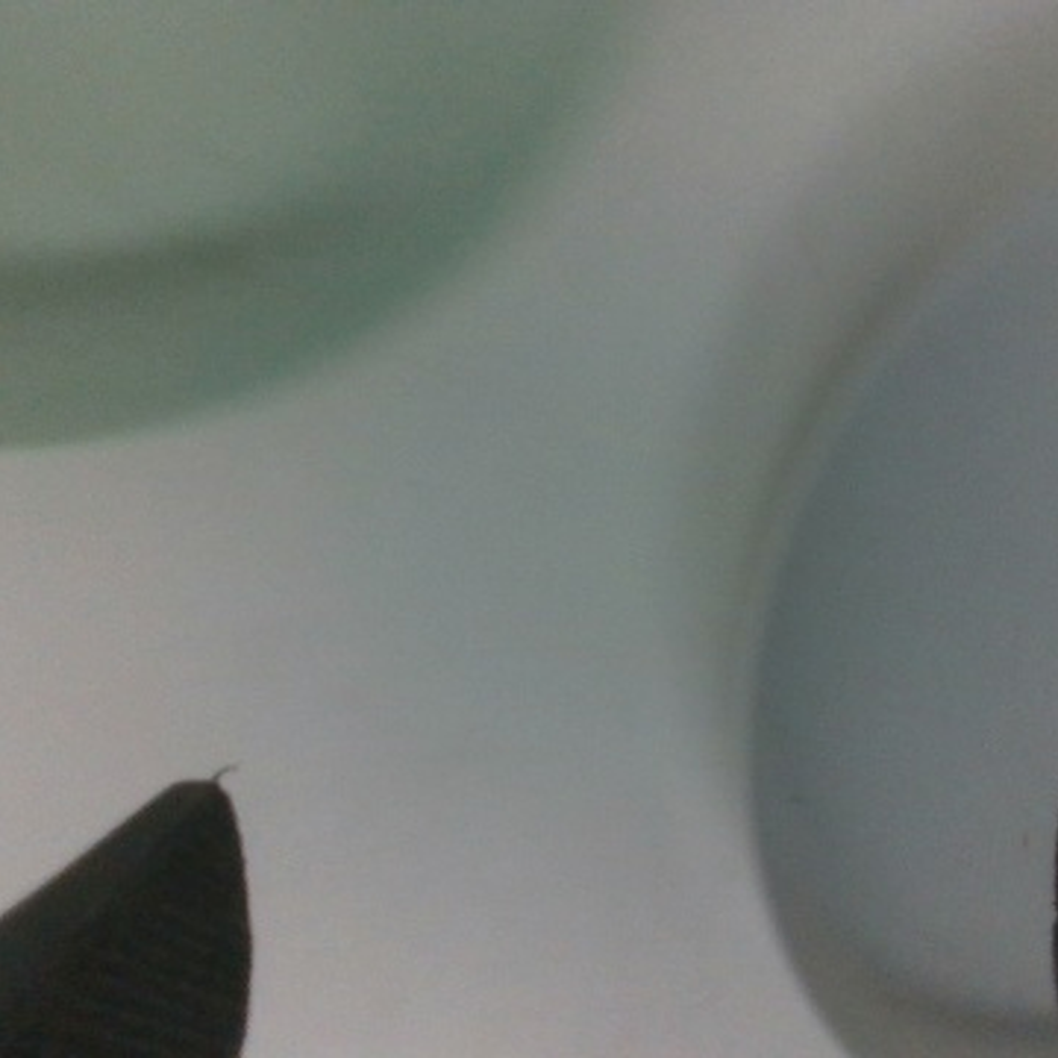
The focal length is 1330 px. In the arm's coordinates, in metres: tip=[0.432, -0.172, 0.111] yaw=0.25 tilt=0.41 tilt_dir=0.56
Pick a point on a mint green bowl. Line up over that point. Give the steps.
Mint green bowl: pixel (77, 207)
Spot straight below the gripper: (391, 600)
Offset right in the image ~ -0.037 m
Offset up in the image ~ 0.061 m
Image right, in the arm's axes = (cos(yaw), sin(yaw)) = (cos(0.25), sin(0.25)) = (0.969, 0.247)
Image up, in the arm's axes = (-sin(yaw), cos(yaw)) = (-0.247, 0.969)
Move = offset right * image right + offset up * image up = -0.037 * (0.969, 0.247) + 0.061 * (-0.247, 0.969) = (-0.051, 0.050) m
New position = tip + move = (0.432, -0.172) + (-0.051, 0.050) = (0.381, -0.122) m
Distance to move = sqrt((-0.051)**2 + 0.050**2) = 0.071 m
Lined up to begin with (within 0.02 m)? 0.071 >= 0.02, so no
